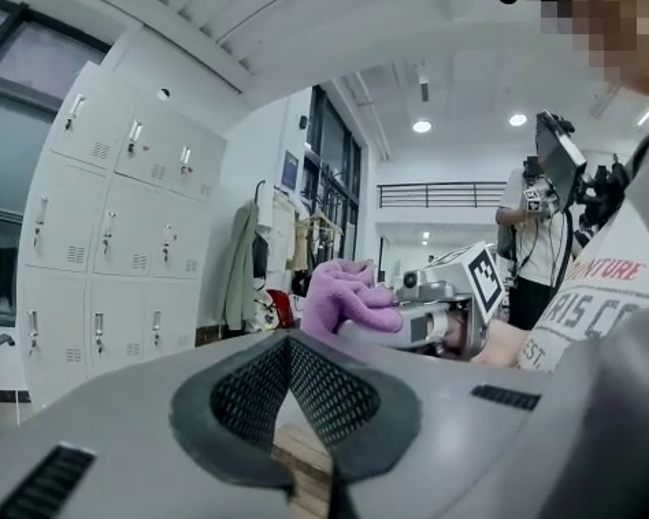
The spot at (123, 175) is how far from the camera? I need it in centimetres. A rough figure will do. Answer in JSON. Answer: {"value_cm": 61}
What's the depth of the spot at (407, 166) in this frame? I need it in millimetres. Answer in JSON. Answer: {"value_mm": 6719}
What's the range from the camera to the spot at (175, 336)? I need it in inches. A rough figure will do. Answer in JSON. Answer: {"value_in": 39}
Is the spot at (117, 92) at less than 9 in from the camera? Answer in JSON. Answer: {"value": false}
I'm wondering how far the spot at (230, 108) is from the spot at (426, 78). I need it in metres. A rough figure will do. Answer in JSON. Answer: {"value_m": 4.52}
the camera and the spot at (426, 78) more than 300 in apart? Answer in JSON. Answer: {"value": false}
